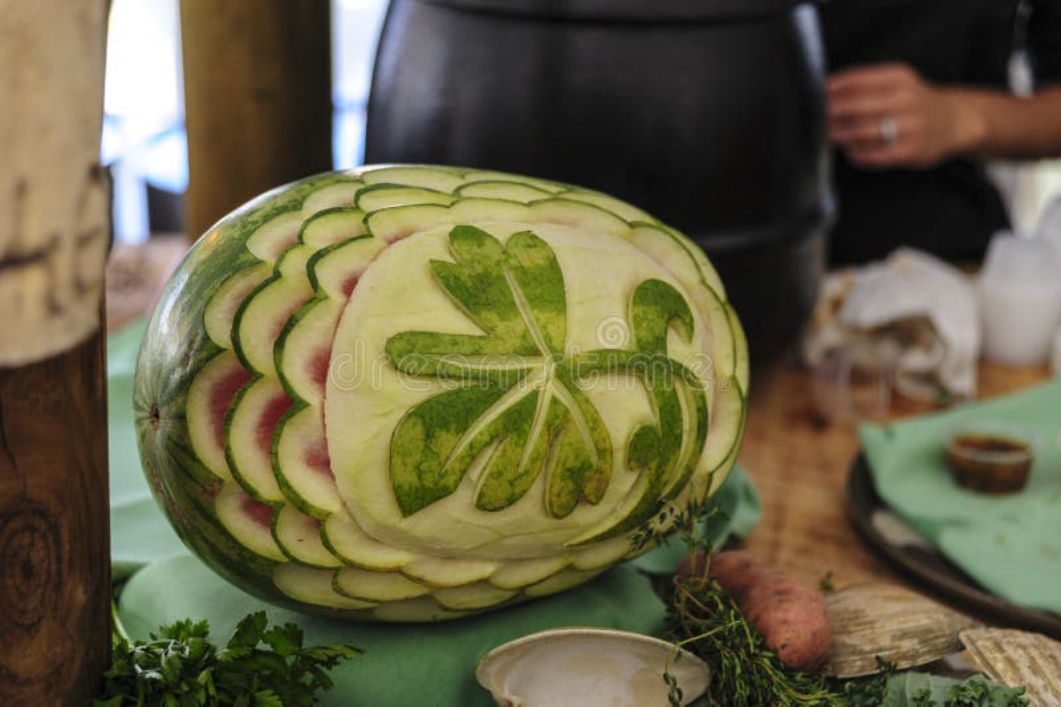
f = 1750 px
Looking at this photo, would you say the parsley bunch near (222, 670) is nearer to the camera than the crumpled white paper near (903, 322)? yep
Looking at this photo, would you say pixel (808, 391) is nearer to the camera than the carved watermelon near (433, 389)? nope
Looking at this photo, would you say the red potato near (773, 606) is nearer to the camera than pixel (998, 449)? yep
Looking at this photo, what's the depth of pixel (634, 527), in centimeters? about 105 centimeters
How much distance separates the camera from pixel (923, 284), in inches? about 64 inches
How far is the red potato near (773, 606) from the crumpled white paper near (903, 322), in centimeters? about 63 centimeters
